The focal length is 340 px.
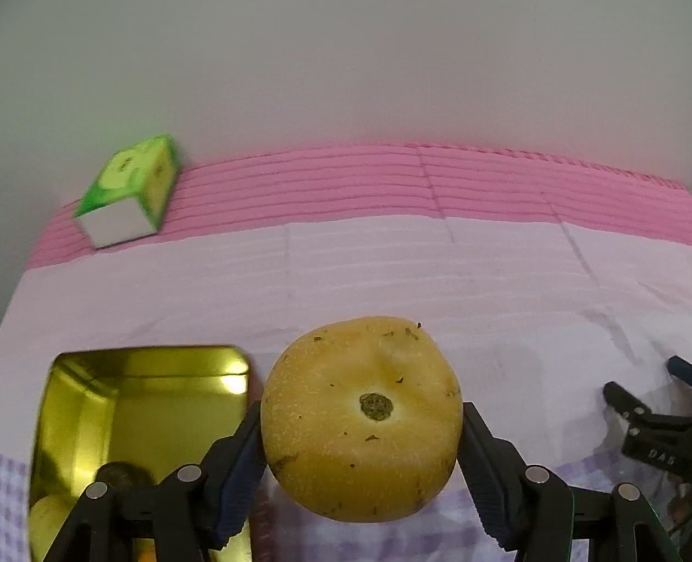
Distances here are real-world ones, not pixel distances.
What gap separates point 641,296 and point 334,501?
1.218 ft

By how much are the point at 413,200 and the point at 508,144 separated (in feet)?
0.654

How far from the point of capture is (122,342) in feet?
0.807

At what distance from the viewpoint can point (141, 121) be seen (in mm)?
344

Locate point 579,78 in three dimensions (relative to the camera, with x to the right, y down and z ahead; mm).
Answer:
(304, -287, 314)

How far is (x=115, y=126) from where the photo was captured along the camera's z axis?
0.338 metres

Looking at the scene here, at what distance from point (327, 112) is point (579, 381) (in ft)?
1.269

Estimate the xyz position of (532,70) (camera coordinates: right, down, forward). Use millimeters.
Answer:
(227, -276, 319)

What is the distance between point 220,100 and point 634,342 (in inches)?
20.18

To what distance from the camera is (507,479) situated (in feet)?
0.207

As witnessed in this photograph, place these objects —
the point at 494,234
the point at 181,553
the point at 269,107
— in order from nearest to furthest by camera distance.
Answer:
the point at 181,553 < the point at 494,234 < the point at 269,107

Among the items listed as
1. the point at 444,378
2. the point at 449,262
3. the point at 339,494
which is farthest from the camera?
the point at 449,262

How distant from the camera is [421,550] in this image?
148 mm

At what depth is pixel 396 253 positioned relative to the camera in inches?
11.62

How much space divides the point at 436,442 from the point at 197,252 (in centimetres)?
29.4

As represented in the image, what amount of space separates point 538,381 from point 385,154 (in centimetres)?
30.8

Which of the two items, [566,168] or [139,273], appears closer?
[139,273]

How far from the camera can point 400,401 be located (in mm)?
87

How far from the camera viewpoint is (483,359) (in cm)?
22.8

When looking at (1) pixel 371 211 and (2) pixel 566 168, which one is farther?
(2) pixel 566 168

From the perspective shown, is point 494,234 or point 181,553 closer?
point 181,553

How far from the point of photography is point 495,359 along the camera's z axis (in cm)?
22.7

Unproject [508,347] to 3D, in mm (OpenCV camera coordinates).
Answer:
(124, 49, 233)
